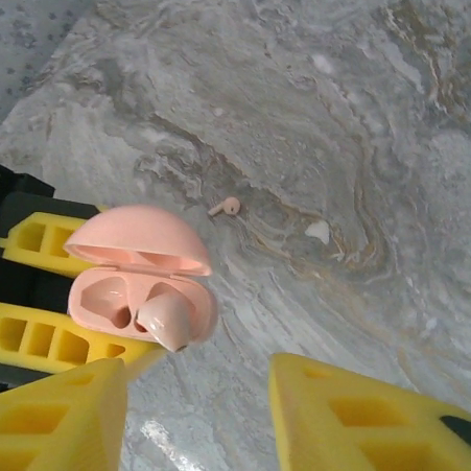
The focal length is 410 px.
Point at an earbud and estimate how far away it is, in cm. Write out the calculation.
Position in the image: (163, 314)
Edge pixels: (149, 300), (190, 335)
Apparent size = √((190 - 149)² + (335 - 300)²) = 54 px
Actual size ≈ 1.6 cm
Depth = focal length × actual size / apparent size = 410 × 1.6 / 54 = 12.1 cm
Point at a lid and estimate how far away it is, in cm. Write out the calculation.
Position in the image: (135, 236)
Edge pixels: (77, 231), (201, 243)
Apparent size = √((201 - 77)² + (243 - 231)²) = 125 px
Actual size ≈ 3.8 cm
Depth = focal length × actual size / apparent size = 410 × 3.8 / 125 = 12.5 cm
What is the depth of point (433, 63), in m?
0.351
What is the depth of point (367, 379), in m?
0.075
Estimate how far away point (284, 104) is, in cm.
40.5
